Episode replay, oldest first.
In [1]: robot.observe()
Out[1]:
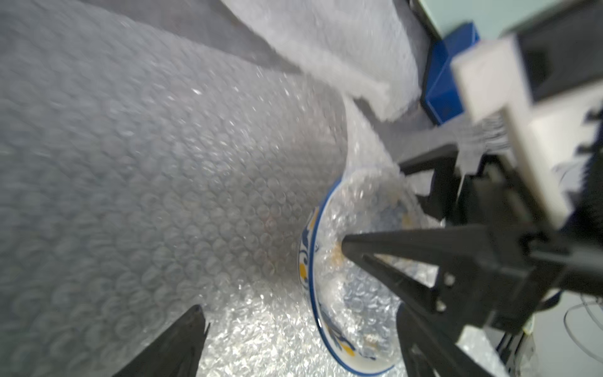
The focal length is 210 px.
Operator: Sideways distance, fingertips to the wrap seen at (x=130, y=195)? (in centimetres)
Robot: 8.3 centimetres left, approximately.
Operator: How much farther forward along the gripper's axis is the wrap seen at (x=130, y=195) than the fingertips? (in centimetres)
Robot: About 2.9 centimetres, forward only.
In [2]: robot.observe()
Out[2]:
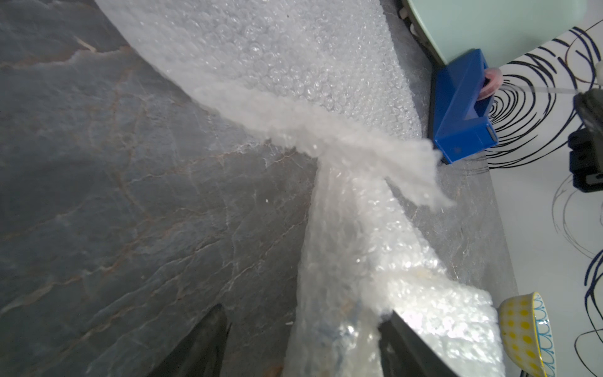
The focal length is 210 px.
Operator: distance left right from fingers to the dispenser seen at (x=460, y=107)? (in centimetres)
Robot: Around 21.4 centimetres right.
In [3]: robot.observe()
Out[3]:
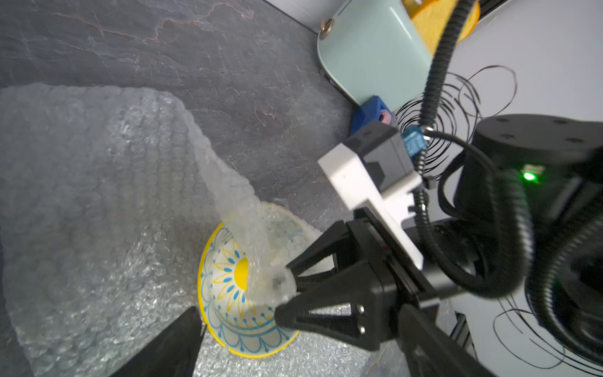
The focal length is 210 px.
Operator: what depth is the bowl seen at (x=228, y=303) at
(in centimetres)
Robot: Roughly 18.9 centimetres.
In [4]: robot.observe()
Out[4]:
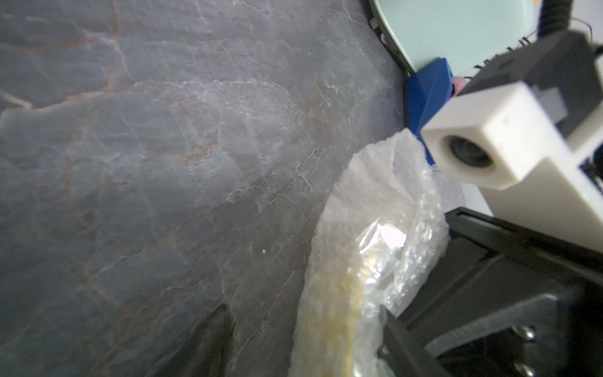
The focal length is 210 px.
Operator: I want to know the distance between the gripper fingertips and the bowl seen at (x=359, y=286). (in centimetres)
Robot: The fingertips are 3.1 centimetres from the bowl seen at (x=359, y=286).
